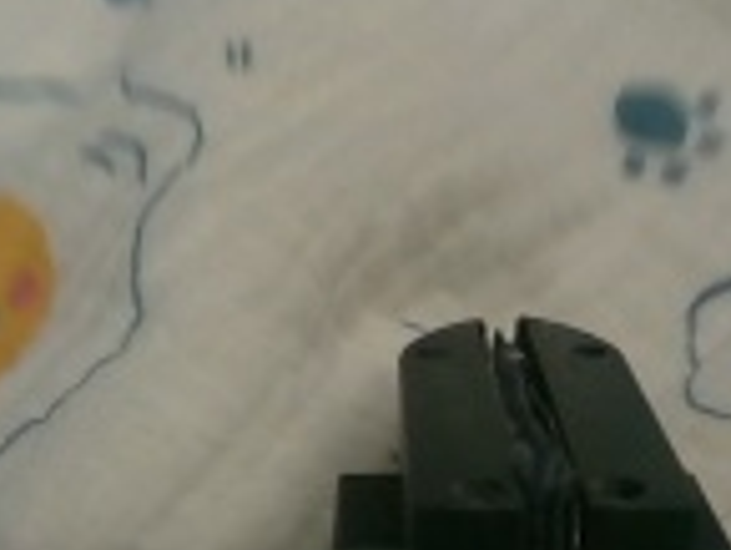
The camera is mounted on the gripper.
The picture puts the fabric @ (x=350, y=47) at a depth of 159 mm.
The estimated depth of pixel (x=123, y=12) from the camera is 167 mm.
The distance from the camera to pixel (x=199, y=441) exceeds that to pixel (x=572, y=426) by 26 mm.
The estimated distance from pixel (x=224, y=275) to pixel (x=12, y=411) is 31 mm.
Along the camera's viewing axis, pixel (x=330, y=396) is 118 mm out.
The depth of pixel (x=189, y=401) is 116 mm.
